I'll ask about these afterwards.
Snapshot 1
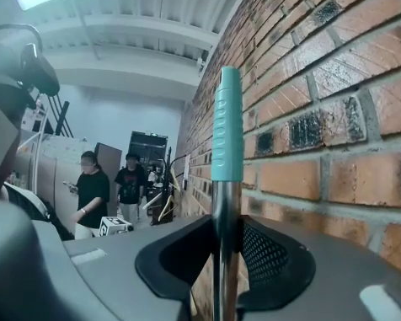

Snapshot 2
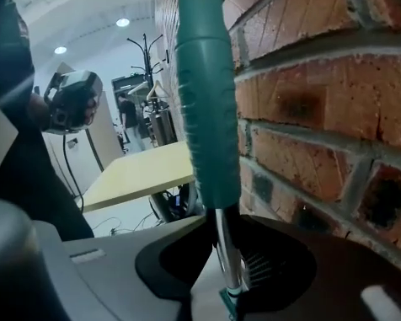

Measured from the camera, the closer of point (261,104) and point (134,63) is point (261,104).
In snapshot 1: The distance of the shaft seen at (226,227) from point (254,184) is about 6.0 inches.
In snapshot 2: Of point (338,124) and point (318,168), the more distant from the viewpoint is point (318,168).
